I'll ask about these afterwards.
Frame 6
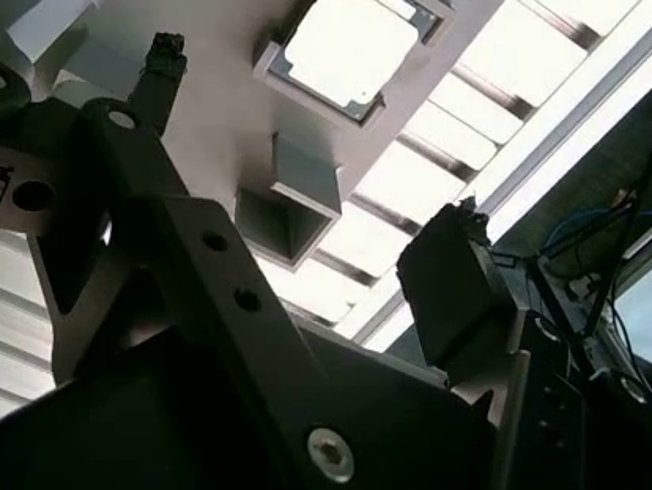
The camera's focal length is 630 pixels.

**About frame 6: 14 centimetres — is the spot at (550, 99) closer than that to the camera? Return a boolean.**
False

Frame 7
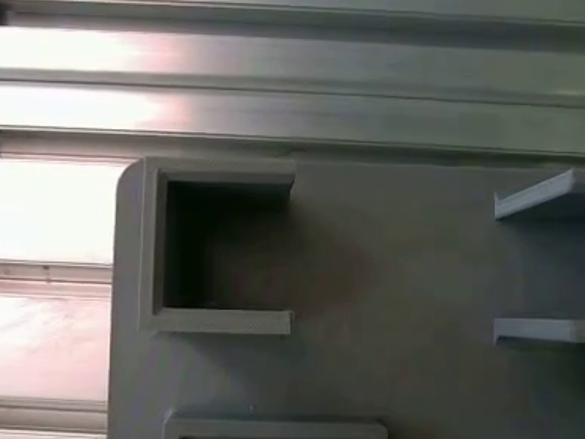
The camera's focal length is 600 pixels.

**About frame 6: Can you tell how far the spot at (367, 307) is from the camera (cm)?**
36.0 centimetres.

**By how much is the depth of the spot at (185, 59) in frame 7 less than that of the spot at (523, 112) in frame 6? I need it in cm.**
11.4 centimetres.

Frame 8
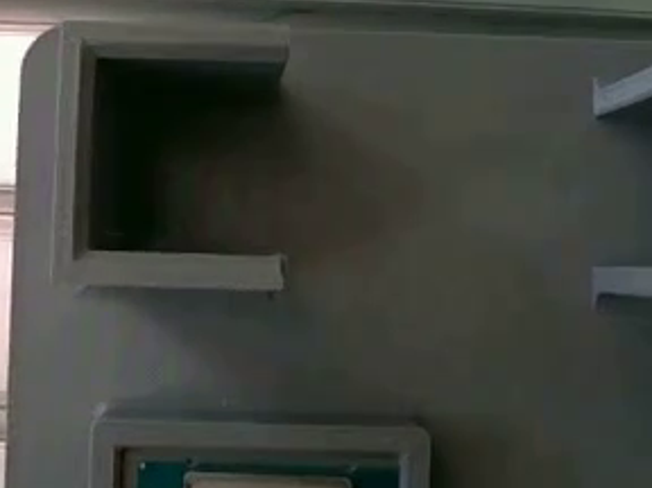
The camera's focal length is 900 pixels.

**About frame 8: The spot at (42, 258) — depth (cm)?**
16.2 centimetres.

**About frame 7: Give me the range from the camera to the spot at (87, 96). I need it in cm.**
17.8 centimetres.

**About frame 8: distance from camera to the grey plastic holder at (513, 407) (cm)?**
17.2 centimetres.

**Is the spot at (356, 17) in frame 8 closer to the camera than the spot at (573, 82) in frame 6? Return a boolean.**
True

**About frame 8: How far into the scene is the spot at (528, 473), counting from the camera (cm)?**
17.2 centimetres.

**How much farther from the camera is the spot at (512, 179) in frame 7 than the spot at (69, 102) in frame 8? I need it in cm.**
5.3 centimetres.

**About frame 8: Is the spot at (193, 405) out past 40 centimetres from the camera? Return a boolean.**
False

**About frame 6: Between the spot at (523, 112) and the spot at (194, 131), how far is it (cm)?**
15.3 centimetres.

